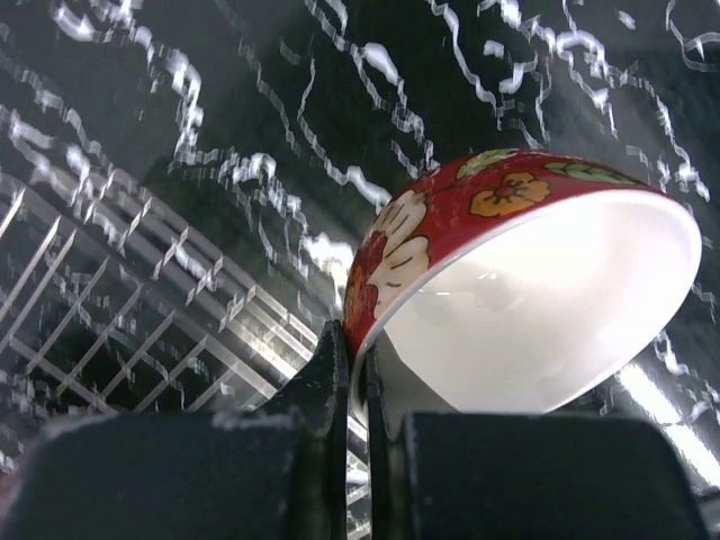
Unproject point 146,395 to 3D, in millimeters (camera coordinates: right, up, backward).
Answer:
(-198, -110, -398)

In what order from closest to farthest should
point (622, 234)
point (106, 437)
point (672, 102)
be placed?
1. point (106, 437)
2. point (622, 234)
3. point (672, 102)

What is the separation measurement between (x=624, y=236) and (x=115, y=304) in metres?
0.36

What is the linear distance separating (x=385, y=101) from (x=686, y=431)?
0.34m

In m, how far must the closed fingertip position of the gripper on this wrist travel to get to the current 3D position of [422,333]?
0.04

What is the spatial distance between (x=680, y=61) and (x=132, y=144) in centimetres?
34.1

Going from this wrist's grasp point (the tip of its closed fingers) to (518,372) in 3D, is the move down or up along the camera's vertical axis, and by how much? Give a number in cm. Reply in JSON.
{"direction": "down", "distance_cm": 2.1}

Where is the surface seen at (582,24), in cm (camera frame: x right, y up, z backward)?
(11.9, 13.7, -23.8)

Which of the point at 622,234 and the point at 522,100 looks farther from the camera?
the point at 522,100

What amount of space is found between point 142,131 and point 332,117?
0.434 feet

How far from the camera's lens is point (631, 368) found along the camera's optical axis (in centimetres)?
32.1

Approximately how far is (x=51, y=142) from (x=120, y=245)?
84 millimetres

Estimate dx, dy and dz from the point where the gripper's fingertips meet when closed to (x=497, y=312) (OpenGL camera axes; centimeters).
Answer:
(5.9, 0.3, -3.8)

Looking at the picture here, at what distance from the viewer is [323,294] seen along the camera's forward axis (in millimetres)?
330

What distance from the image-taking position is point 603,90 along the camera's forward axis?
250 millimetres

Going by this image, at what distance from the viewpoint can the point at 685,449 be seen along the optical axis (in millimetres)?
345

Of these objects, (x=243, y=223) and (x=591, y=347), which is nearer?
(x=591, y=347)

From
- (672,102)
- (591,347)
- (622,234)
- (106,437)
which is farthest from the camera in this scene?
(672,102)

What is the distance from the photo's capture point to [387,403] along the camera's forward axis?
0.264 feet

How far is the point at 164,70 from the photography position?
27.8 cm

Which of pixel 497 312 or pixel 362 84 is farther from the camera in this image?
pixel 362 84

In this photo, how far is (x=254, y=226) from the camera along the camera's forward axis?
1.033 ft

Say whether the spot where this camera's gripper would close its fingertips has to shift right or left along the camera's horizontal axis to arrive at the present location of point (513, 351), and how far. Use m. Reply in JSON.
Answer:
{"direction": "right", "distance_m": 0.064}

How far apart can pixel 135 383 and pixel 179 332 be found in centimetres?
7.9

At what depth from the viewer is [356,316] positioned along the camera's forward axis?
123 millimetres

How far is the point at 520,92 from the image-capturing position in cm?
25.6

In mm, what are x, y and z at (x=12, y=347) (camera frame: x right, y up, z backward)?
(-320, -66, -396)
